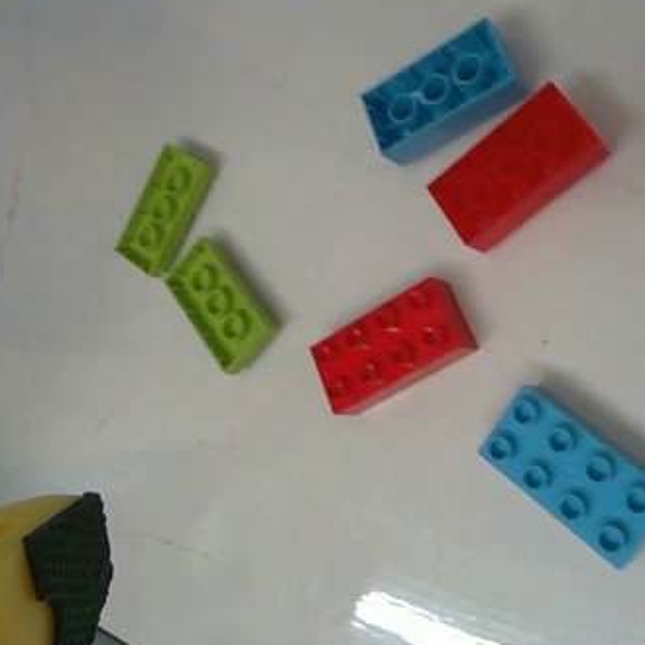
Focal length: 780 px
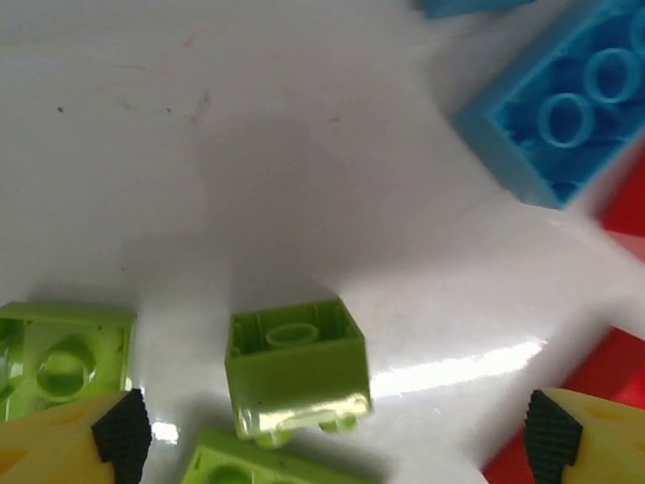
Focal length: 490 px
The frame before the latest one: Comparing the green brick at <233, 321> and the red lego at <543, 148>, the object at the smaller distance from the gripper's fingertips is the red lego.
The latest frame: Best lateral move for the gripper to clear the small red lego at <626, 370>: left.
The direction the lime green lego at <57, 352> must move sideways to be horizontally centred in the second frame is right.
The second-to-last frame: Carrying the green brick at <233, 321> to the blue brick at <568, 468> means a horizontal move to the right in the frame.
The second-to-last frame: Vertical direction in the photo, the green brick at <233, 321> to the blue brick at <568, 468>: down.
